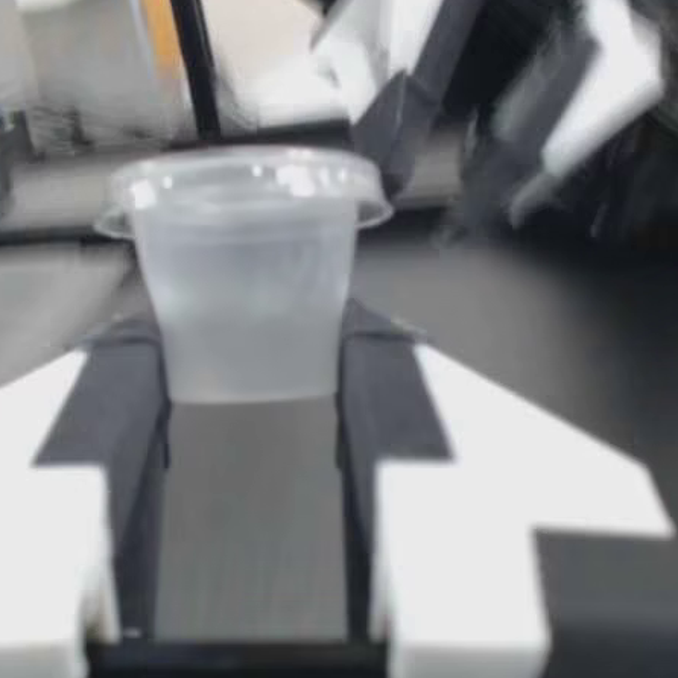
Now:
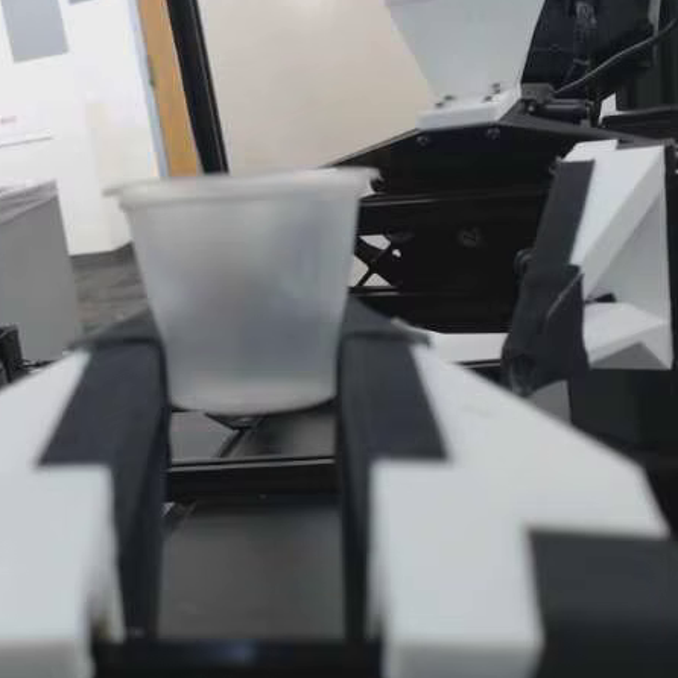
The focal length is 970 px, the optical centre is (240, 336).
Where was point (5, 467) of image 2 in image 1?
on the gripper
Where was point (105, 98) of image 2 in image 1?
out of view
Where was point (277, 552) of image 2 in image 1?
hidden
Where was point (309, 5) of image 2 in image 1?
out of view
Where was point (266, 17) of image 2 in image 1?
out of view
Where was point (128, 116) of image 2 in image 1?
out of view
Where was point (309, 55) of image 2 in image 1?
out of view
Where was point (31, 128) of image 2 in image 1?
out of view
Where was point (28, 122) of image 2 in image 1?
out of view
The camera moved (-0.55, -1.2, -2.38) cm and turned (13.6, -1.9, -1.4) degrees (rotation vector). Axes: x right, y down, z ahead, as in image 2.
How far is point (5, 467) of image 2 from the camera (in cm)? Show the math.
Match in image 1: it moves with the camera, so can't triangulate
Estimated depth ≈ 7.5 cm
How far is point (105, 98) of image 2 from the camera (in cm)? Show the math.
Match in image 1: out of view, so can't triangulate
Estimated depth ≈ 480.1 cm
